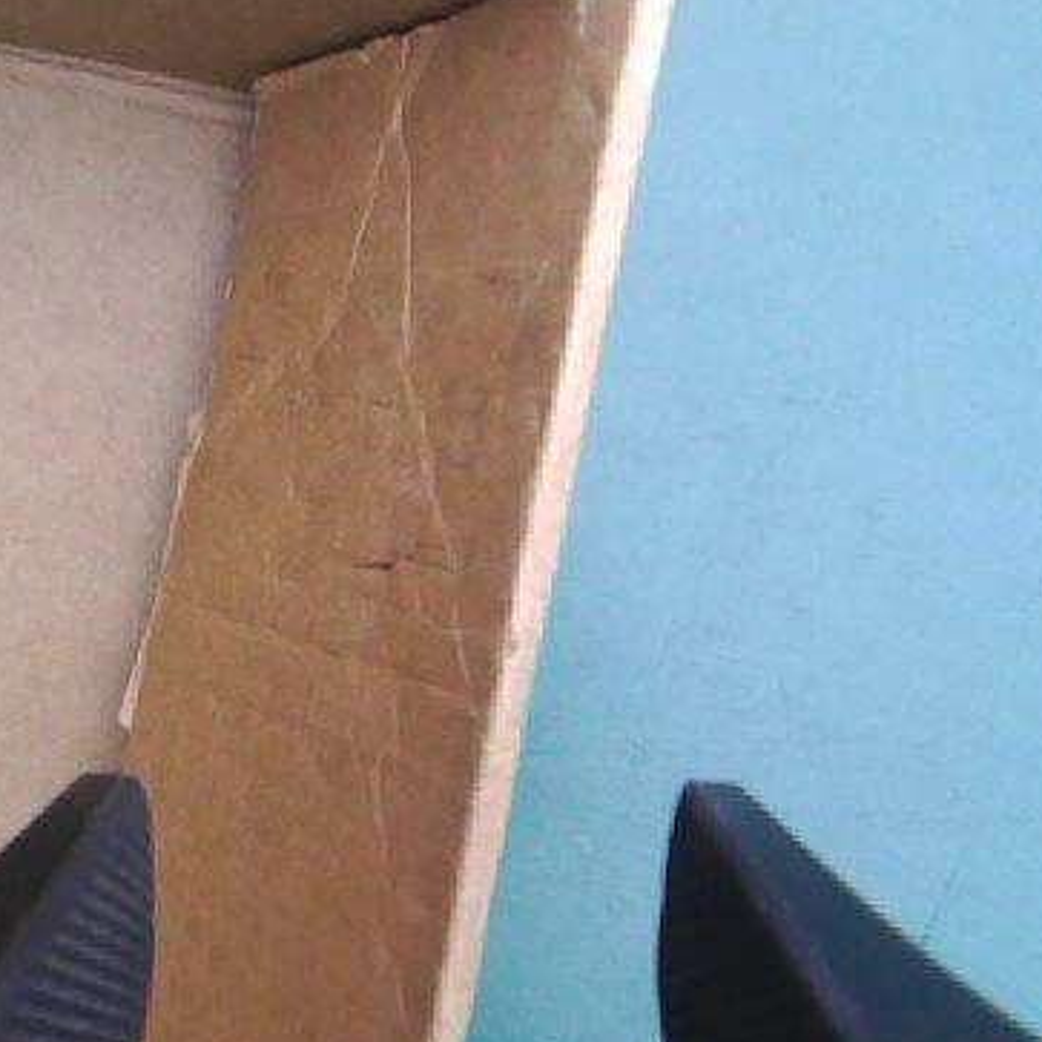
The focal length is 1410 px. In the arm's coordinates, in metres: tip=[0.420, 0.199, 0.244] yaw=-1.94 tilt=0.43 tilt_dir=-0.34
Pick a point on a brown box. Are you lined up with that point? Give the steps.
Brown box: pixel (41, 314)
Where the gripper would land: (407, 796)
Error right in the picture ≈ -0.068 m
Error up in the picture ≈ 0.076 m
Picture right, in the arm's axes = (cos(yaw), sin(yaw)) = (cos(-1.94), sin(-1.94)) = (-0.361, -0.933)
Picture up, in the arm's axes = (-sin(yaw), cos(yaw)) = (0.933, -0.361)
Move = error right × picture right + error up × picture up = -0.068 × (-0.361, -0.933) + 0.076 × (0.933, -0.361) = (0.095, 0.036) m
Goal = tip + move = (0.420, 0.199) + (0.095, 0.036) = (0.515, 0.235) m
Distance to move = √(0.095² + 0.036²) = 0.102 m
Lined up (within 0.02 m)? 0.102 ≥ 0.02, so no
